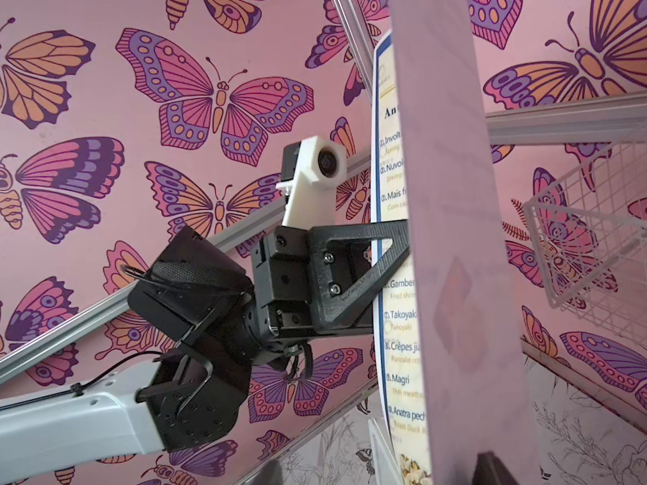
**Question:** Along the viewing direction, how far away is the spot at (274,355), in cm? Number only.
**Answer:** 31.1

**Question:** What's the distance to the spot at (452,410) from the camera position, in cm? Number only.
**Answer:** 8.5

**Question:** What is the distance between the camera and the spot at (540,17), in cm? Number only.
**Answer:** 36.7

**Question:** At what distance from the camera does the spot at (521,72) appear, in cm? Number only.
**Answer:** 41.8

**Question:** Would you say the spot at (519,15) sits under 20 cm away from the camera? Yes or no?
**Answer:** No

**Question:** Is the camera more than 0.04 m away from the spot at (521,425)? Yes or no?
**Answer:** Yes

